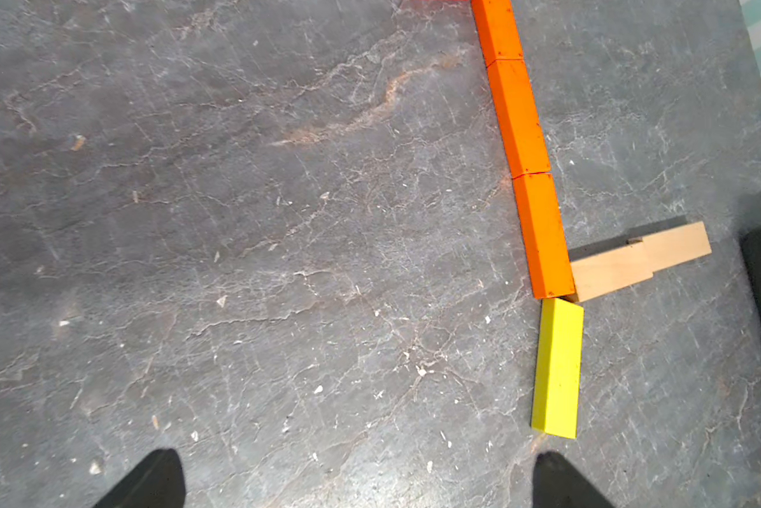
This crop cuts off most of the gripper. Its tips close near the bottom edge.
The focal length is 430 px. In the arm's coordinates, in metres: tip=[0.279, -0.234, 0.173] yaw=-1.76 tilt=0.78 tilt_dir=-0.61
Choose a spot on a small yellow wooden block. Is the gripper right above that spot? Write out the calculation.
Small yellow wooden block: at (558, 369)
Where the gripper would land: (244, 395)
Gap right in the image ≈ 0.218 m
Gap up in the image ≈ 0.009 m
Image right, in the arm's axes = (cos(yaw), sin(yaw)) = (cos(-1.76), sin(-1.76)) = (-0.188, -0.982)
Image up, in the arm's axes = (-sin(yaw), cos(yaw)) = (0.982, -0.188)
Move = gap right × image right + gap up × image up = 0.218 × (-0.188, -0.982) + 0.009 × (0.982, -0.188) = (-0.032, -0.216) m
Target = tip + move = (0.279, -0.234) + (-0.032, -0.216) = (0.247, -0.450) m
Distance to move = √((-0.032)² + (-0.216)²) = 0.218 m
Lined up (within 0.02 m)? 0.218 ≥ 0.02, so no
